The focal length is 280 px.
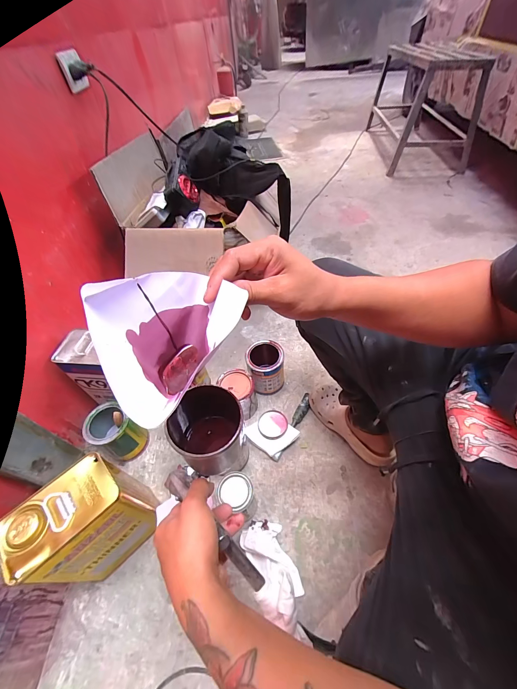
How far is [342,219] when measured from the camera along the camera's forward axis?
4.629ft

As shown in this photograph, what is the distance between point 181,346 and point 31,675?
2.246ft

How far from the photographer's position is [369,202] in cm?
154.4

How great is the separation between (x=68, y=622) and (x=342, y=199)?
6.125ft

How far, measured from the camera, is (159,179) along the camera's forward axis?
0.99 m

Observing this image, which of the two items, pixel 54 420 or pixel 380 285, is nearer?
pixel 380 285

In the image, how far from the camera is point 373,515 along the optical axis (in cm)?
61.1

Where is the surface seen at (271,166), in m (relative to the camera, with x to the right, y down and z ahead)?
(0.041, -0.551, 0.860)

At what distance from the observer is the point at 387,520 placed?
0.60m

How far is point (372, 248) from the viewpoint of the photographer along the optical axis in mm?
1248

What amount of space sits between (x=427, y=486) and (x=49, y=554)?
0.52m

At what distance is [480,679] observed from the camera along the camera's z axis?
20.1 centimetres

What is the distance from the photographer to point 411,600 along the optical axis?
0.818 feet

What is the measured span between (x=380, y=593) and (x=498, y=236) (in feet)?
5.05

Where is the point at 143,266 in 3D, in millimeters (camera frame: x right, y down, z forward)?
(-311, -211, 753)

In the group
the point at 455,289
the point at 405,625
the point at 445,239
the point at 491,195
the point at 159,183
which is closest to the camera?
the point at 405,625

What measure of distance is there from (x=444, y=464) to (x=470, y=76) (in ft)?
7.48

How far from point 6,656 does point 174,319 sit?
65.8 cm

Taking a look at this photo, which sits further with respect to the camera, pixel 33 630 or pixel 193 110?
pixel 193 110

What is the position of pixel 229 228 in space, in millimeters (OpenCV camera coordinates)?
(-82, -332, 797)

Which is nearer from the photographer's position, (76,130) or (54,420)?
(54,420)

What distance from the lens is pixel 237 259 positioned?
0.24 meters

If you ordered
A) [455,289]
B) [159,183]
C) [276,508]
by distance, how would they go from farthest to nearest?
[159,183]
[276,508]
[455,289]
